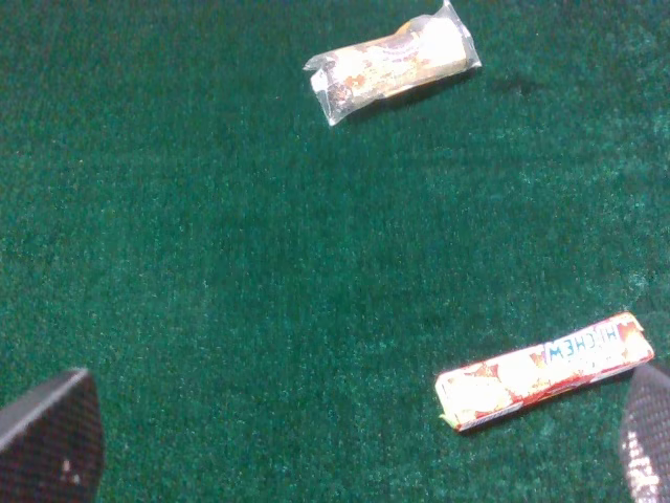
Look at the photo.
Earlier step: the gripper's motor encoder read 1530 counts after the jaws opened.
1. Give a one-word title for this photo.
Snacks
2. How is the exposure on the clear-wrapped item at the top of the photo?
Bright and overexposed
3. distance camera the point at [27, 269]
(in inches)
15.5
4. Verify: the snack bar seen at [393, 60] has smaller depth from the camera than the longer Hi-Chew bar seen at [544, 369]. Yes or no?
No
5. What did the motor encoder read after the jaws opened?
The motor encoder read 1530 counts.
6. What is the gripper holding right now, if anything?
Nothing
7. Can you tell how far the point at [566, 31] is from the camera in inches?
20.7
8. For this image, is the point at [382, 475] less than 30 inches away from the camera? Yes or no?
Yes
